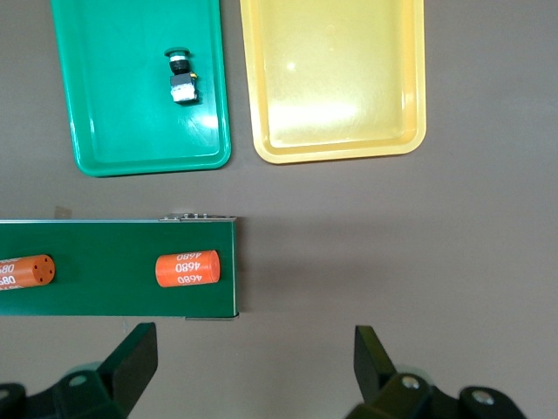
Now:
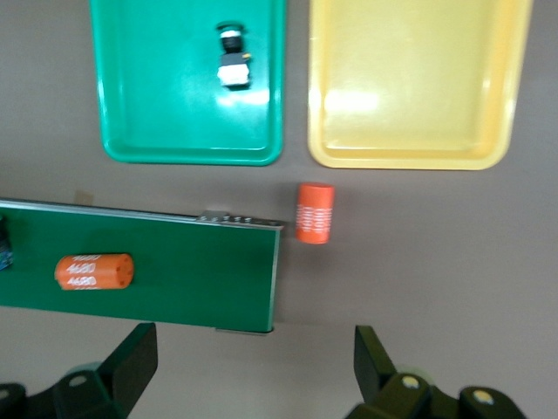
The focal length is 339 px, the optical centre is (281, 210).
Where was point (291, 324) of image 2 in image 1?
[259, 312]
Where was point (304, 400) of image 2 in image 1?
[280, 385]
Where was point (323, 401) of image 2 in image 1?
[297, 385]
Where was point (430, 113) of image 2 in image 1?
[358, 108]
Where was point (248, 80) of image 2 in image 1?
[196, 96]
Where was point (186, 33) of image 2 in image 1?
[141, 62]
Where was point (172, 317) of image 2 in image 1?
[145, 310]
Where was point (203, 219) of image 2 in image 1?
[165, 219]
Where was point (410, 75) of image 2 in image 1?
[336, 78]
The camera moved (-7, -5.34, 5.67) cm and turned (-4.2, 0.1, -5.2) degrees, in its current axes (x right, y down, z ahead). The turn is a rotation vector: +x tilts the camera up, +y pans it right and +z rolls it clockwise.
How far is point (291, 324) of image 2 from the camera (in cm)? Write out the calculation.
In image 1: (259, 312)
Lens distortion: small
Corrected for the turn = (259, 312) rotated by (4.2, -0.1, 5.2) degrees = (251, 283)
Parallax in y = 283 - 324 = -41 px
Pixels from centre = 283 - 210 = 73 px
Depth = (focal length · move down - pixels from centre · move ahead) / parallax = (339 · (-5.34) - 73 · 5.67) / (-41) = (-1810.26 - 413.91) / (-41) = -2224.17 / (-41) = 54.2 cm
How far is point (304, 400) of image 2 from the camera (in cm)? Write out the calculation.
In image 1: (280, 385)
Lens distortion: small
Corrected for the turn = (280, 385) rotated by (4.2, -0.1, 5.2) degrees = (265, 354)
Parallax in y = 354 - 400 = -46 px
Pixels from centre = 354 - 210 = 144 px
Depth = (focal length · move down - pixels from centre · move ahead) / parallax = (339 · (-5.34) - 144 · 5.67) / (-46) = (-1810.26 - 816.48) / (-46) = -2626.74 / (-46) = 57.1 cm
